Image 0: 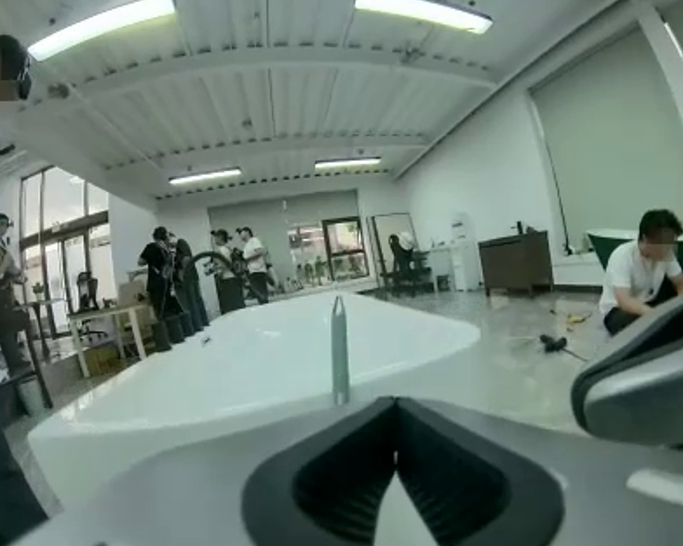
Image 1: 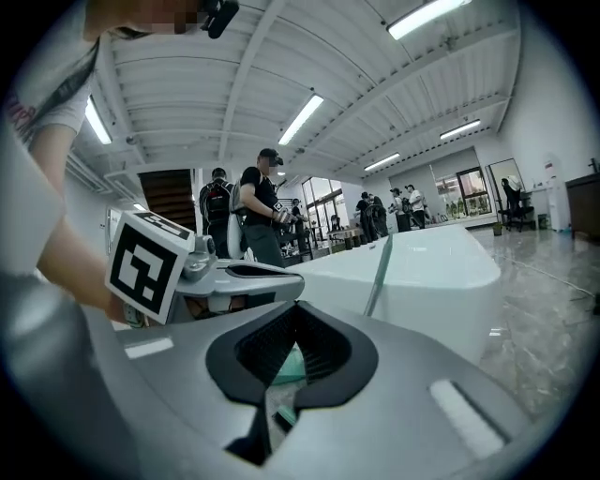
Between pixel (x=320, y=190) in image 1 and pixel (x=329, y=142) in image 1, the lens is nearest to pixel (x=329, y=142) in image 1.
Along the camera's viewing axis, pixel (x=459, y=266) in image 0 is 3.80 m out.
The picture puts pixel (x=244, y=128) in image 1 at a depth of 2.11 m.
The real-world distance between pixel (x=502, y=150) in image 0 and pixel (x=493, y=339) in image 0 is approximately 2.58 m.
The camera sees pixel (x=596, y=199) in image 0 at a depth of 1.85 m.
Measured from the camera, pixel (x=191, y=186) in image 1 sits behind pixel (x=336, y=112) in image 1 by 0.76 m.
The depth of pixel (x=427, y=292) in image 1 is 0.20 m.
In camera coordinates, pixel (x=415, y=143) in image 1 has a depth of 2.90 m.
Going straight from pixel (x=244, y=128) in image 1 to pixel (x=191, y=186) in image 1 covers 1.88 m.
